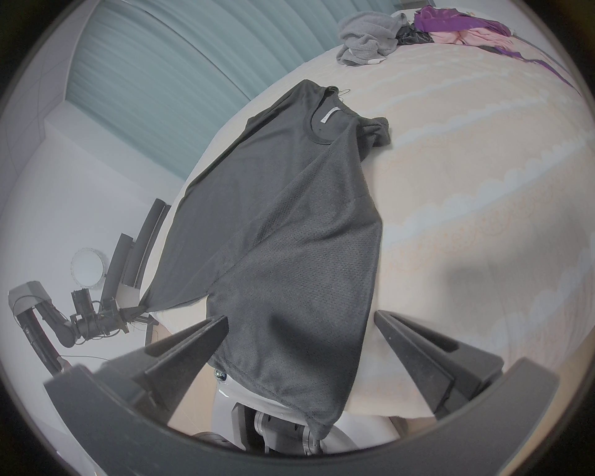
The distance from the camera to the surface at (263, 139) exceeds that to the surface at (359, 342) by 20.2 cm.
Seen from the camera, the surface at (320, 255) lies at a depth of 10.7 cm.
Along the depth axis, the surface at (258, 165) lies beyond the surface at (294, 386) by 14.9 cm.
